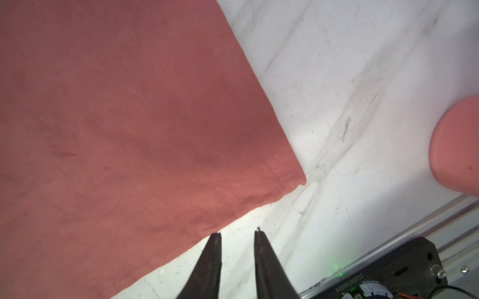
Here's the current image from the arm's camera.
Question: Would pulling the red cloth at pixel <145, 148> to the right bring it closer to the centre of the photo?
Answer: Yes.

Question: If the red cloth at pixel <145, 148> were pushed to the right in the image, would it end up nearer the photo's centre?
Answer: Yes.

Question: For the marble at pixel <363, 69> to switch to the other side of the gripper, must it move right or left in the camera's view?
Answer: Left.

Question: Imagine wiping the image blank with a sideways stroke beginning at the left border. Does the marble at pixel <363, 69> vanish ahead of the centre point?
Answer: No.

